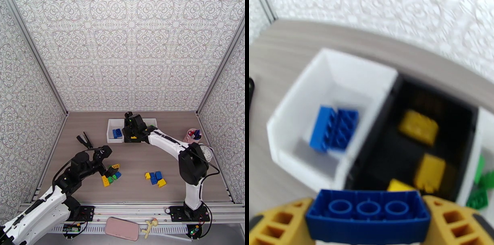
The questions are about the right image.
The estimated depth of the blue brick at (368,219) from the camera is 69 millimetres.
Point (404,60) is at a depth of 318 millimetres.
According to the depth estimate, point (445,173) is 196 millimetres from the camera.
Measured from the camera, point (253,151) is 254 millimetres away.
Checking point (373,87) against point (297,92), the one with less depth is point (297,92).
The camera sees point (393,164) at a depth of 240 millimetres.
